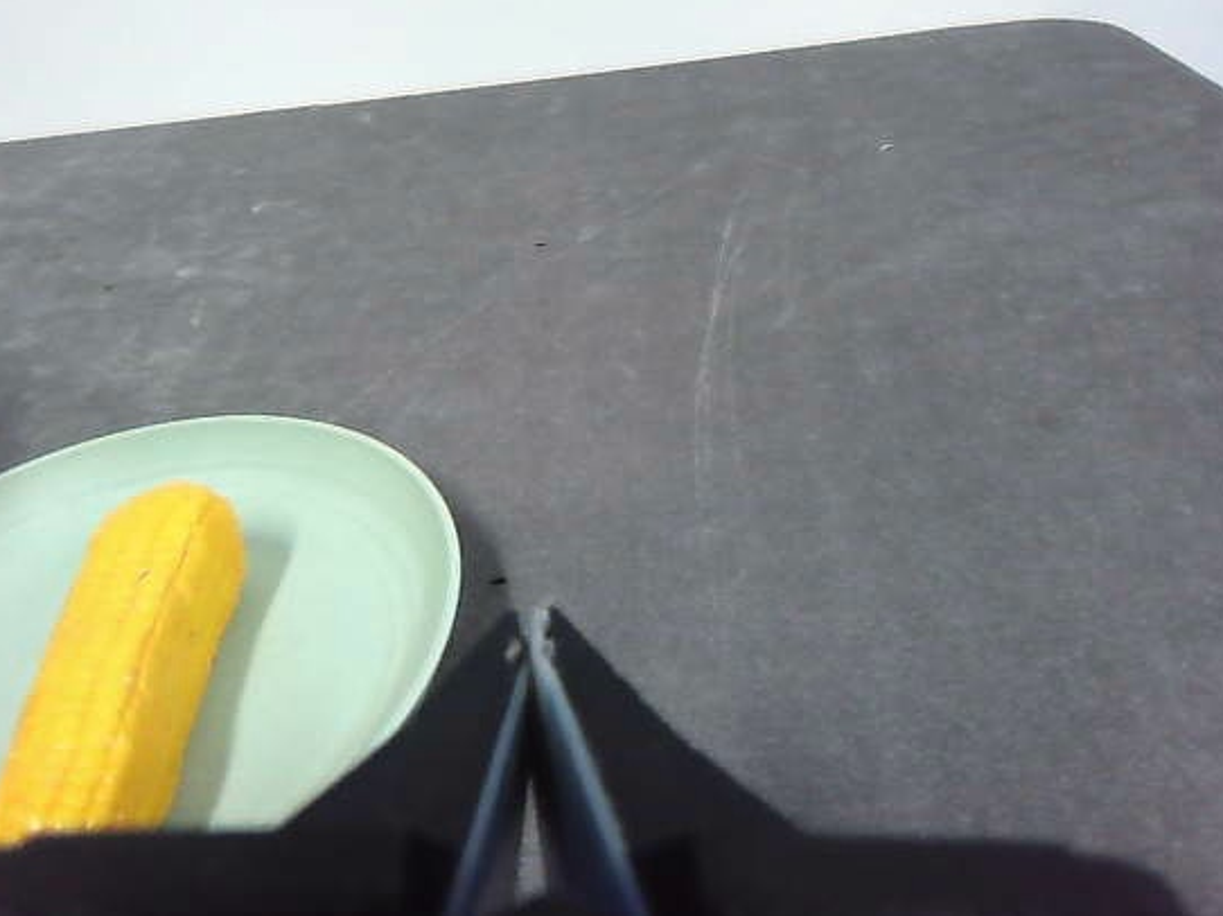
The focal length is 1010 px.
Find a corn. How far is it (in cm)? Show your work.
Position in the image: (111, 711)
Endpoints: (49, 649), (199, 699)
Apparent size = sqrt((199 - 49)**2 + (699 - 649)**2) = 158 px
True size ~ 3.9 cm
Distance from the camera = focal length * true size / apparent size = 1010 * 3.9 / 158 = 24.9 cm
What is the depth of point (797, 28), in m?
0.732
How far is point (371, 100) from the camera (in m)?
0.771
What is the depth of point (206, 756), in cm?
26.9
